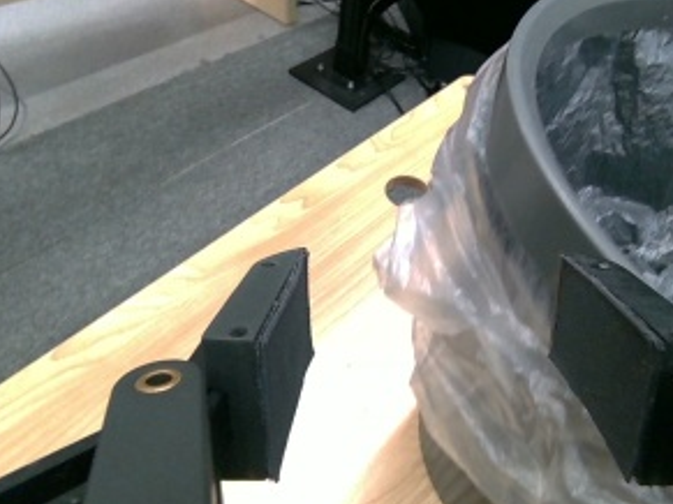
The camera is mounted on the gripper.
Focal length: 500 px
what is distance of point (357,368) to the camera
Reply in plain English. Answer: Close to 40.3 centimeters.
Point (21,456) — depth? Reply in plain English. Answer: 35.4 centimeters, roughly.
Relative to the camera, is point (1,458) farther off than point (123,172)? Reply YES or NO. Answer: NO
